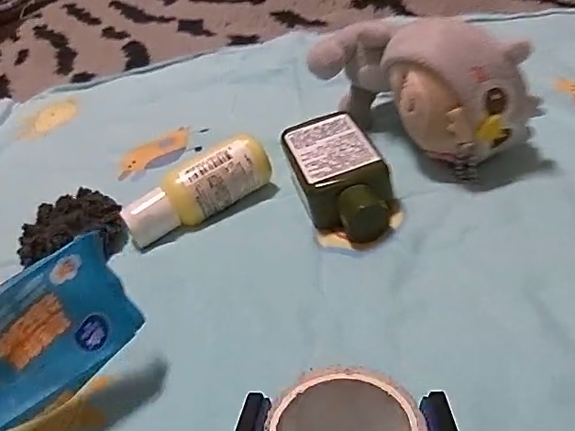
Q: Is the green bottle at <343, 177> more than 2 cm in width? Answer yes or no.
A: Yes
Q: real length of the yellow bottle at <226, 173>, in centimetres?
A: 8.1
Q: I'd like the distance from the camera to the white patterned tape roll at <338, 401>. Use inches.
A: 4.7
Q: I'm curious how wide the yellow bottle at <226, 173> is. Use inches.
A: 1.2
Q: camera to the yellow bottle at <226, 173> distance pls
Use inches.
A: 11.1
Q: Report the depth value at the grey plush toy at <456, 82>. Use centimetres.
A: 23.9
